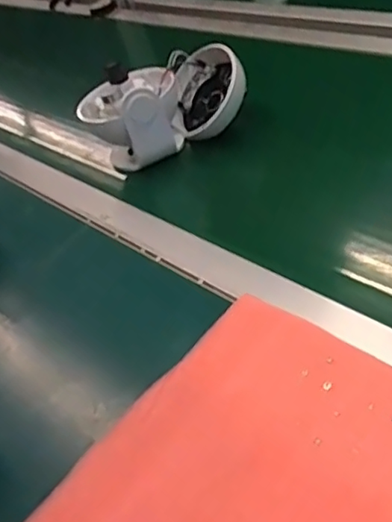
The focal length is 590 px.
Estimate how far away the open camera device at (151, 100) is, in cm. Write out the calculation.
Edge pixels: (90, 132), (242, 65)
True size ≈ 20.1 cm
Size in pixels = √((242 - 90)² + (132 - 65)²) = 166 px
Distance = focal length · true size / size in pixels = 590 · 20.1 / 166 = 71.4 cm
